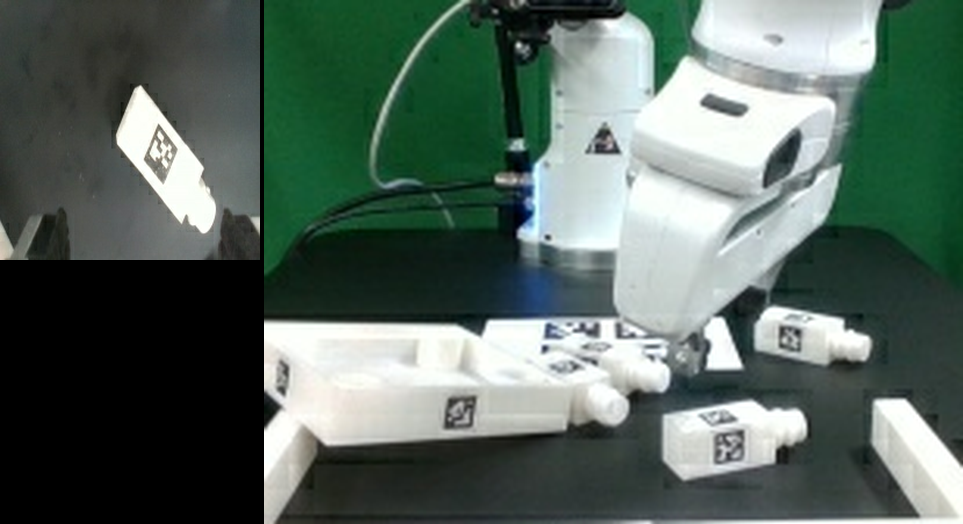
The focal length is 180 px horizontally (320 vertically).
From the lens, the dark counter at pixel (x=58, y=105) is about 16 centimeters away.
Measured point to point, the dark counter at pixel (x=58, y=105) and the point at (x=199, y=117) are 13 centimeters apart.
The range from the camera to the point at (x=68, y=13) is 15 centimeters.
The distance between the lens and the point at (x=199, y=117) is 17 centimeters.
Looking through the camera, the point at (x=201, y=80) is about 17 centimeters away.
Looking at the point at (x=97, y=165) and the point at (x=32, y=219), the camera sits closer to the point at (x=32, y=219).
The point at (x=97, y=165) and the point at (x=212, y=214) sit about 10 centimeters from each other.
